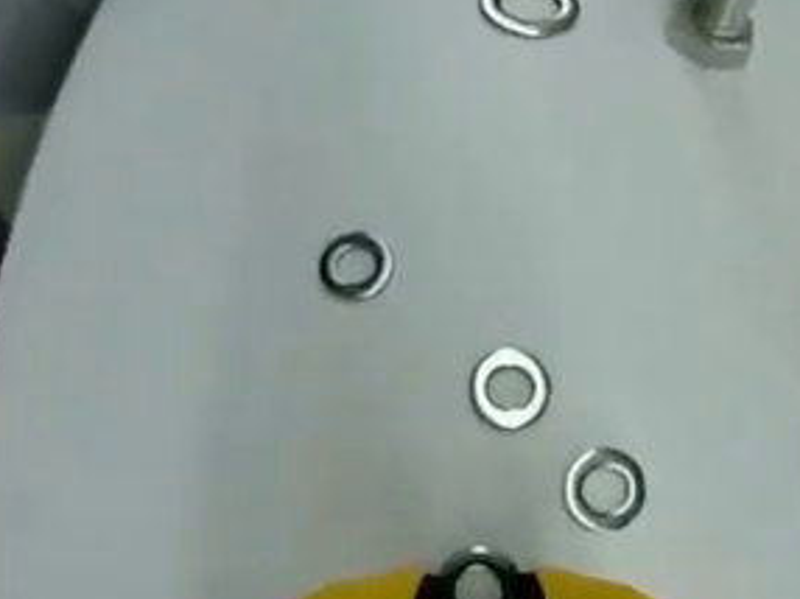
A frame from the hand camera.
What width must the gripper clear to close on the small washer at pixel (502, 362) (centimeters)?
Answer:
1.9 cm
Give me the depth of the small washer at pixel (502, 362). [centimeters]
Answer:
14.3 cm
